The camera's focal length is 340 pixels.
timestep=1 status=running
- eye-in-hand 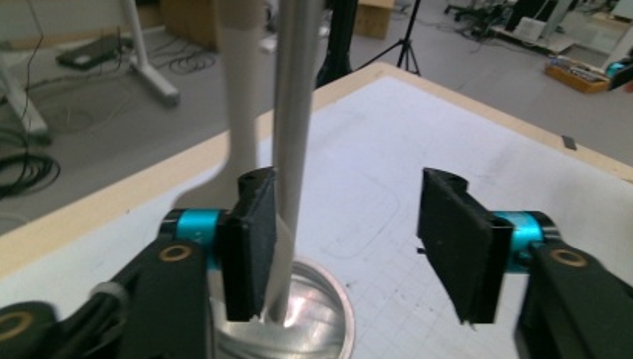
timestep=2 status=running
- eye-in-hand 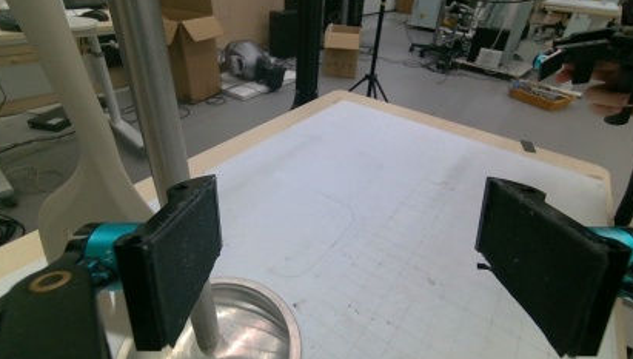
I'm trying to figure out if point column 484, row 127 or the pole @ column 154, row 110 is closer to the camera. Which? Looks like the pole @ column 154, row 110.
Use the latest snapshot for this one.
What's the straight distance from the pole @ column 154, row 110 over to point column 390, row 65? Estimated: 3.49 m.
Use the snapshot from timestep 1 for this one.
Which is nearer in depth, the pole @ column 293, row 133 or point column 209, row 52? I'd say the pole @ column 293, row 133.
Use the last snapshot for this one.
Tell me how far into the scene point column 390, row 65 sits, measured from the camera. It's roughly 3.36 m from the lens.
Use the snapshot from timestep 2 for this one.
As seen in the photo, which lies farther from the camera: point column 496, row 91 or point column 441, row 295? Point column 496, row 91 is further.
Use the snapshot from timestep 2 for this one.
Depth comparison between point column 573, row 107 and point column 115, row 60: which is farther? Probably point column 573, row 107.
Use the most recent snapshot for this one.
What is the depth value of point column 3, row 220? 1.26 m from the camera.
